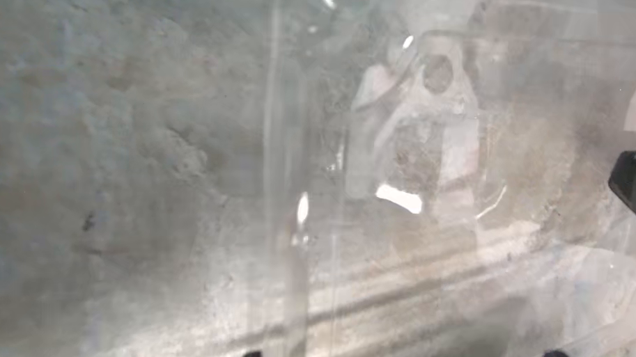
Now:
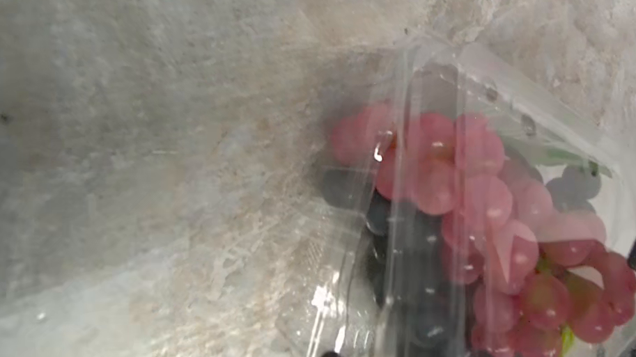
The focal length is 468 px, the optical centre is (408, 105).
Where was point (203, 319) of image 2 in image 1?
out of view
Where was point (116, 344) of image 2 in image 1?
out of view
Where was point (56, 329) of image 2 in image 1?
out of view
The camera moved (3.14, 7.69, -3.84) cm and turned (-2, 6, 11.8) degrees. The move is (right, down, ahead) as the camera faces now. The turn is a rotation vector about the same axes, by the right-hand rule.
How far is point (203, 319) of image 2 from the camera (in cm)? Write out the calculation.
Same point in image 1: out of view, so can't triangulate
Depth by eye ≈ 16.5 cm
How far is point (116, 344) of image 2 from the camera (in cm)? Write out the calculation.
Same point in image 1: out of view, so can't triangulate
Depth by eye ≈ 14.8 cm
